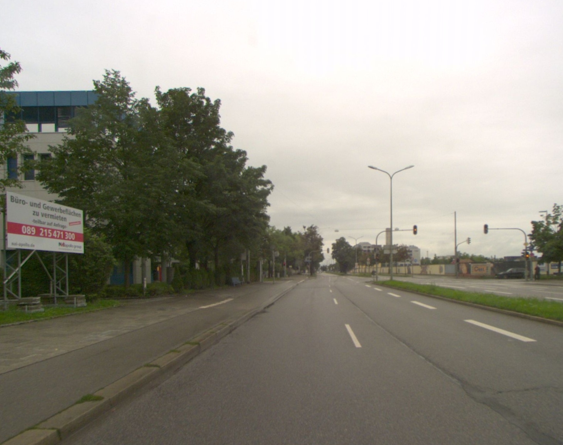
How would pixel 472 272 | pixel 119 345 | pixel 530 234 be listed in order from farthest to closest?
pixel 472 272
pixel 530 234
pixel 119 345

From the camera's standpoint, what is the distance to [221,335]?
877 centimetres

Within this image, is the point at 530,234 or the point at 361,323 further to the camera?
the point at 530,234

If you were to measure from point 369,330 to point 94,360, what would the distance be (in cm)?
636

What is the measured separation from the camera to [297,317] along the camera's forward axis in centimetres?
1211

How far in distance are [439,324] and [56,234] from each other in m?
12.1

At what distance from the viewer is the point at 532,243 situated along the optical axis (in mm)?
37080

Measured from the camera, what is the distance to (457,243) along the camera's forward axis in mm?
58786

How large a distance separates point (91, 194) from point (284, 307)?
37.1 feet

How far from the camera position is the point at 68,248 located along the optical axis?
486 inches

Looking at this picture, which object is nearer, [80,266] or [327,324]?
[327,324]

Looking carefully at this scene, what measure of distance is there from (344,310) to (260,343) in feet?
22.3

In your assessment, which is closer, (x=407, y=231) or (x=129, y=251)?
(x=129, y=251)

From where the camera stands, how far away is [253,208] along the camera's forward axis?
22.9m

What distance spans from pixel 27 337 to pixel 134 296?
10.1 metres

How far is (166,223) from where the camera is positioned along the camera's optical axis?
60.5 ft

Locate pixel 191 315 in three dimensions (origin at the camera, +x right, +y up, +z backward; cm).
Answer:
(-309, -327, -1234)

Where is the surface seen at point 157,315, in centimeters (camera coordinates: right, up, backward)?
(-420, -322, -1225)

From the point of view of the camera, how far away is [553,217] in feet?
120

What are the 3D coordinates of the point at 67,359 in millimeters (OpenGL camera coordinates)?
(-3798, -2481, -6450)

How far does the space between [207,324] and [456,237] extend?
58740 millimetres

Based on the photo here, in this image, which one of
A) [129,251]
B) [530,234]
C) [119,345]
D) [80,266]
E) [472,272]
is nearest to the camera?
[119,345]

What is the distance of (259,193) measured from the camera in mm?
26187
